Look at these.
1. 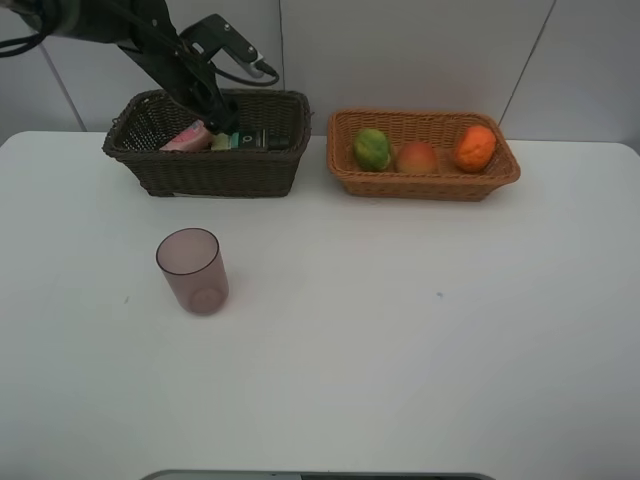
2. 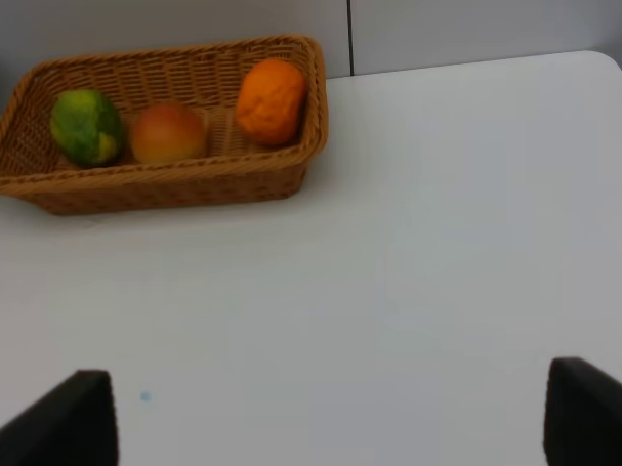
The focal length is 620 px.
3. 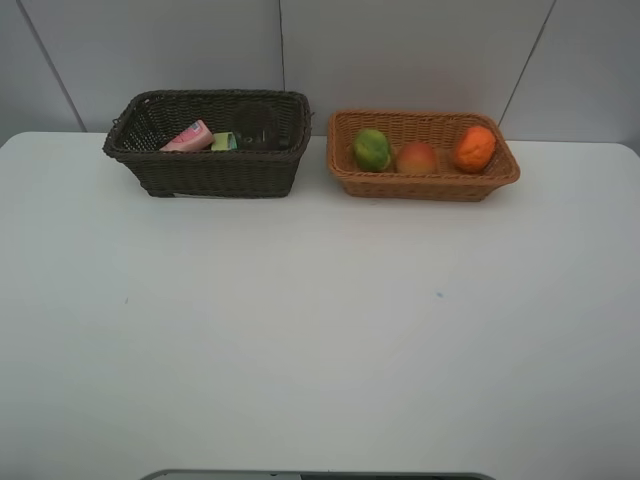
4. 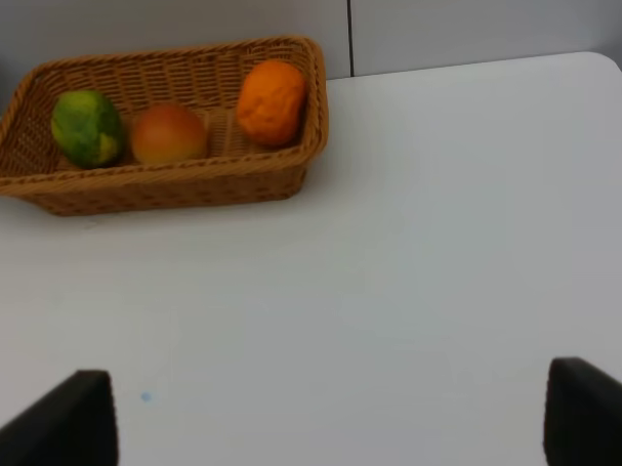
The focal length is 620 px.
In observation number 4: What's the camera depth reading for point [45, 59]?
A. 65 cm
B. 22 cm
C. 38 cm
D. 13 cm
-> A
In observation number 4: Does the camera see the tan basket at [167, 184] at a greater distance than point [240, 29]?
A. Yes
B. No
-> B
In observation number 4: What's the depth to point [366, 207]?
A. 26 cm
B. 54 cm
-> B
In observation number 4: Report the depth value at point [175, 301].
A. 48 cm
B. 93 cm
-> A
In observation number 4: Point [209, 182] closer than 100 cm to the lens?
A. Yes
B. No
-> A
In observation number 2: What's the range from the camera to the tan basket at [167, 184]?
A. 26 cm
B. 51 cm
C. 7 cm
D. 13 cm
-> B
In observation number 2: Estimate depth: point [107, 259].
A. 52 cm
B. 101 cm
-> A
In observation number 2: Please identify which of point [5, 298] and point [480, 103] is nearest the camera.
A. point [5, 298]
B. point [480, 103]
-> A
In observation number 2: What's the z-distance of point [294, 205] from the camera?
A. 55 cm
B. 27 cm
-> A
